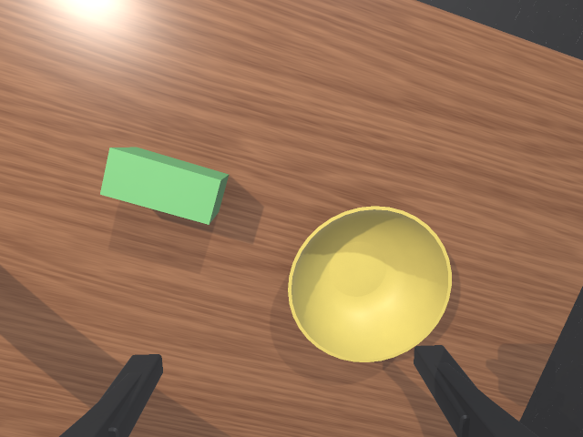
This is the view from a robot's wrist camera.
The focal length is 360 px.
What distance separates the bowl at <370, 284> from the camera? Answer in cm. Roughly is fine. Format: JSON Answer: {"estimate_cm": 37}
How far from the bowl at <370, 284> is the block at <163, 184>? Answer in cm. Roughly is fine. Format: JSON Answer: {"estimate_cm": 23}
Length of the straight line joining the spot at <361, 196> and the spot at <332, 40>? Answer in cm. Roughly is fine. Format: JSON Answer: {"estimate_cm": 15}
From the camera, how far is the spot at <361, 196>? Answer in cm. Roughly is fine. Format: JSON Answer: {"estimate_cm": 36}
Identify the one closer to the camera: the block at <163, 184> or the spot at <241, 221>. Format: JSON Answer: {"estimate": "block at <163, 184>"}
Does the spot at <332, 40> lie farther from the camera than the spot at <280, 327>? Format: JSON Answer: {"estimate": false}
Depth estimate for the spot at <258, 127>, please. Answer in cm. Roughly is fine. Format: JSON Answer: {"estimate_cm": 34}
